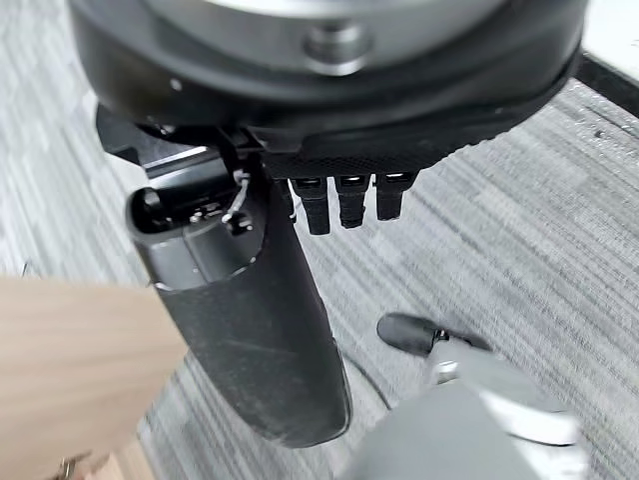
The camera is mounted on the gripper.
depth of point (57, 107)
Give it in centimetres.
119.2 centimetres.
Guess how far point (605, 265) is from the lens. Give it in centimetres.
47.1 centimetres.
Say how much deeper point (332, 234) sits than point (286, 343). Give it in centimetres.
57.8 centimetres.
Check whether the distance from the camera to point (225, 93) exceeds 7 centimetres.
No.
